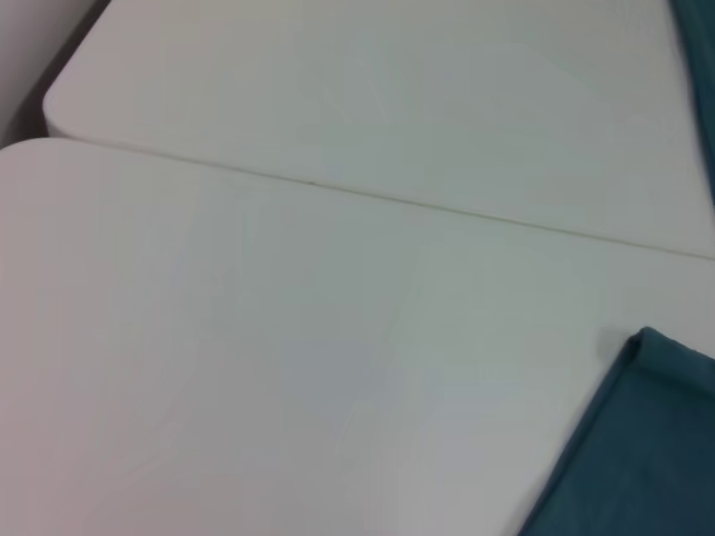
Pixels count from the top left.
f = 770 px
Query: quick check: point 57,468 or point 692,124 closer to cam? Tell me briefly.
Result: Point 57,468 is closer.
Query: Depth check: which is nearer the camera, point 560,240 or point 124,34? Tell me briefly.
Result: Point 560,240 is nearer the lens.
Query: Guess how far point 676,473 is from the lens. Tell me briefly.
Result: It's roughly 27 cm from the lens.
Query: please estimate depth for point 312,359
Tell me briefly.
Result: 28 cm.
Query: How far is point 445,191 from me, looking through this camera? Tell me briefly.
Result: 36 cm, roughly.
